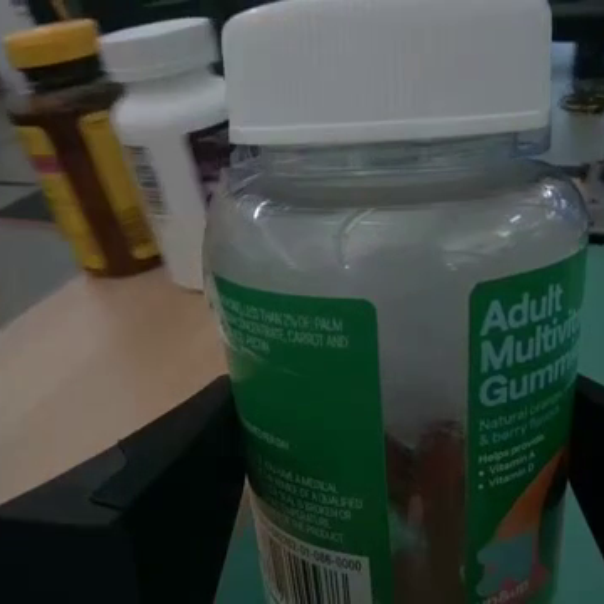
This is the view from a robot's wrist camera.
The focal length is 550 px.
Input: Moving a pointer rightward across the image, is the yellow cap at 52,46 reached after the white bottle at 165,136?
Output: No.
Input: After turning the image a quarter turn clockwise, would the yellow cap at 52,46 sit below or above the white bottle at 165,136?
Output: Above.
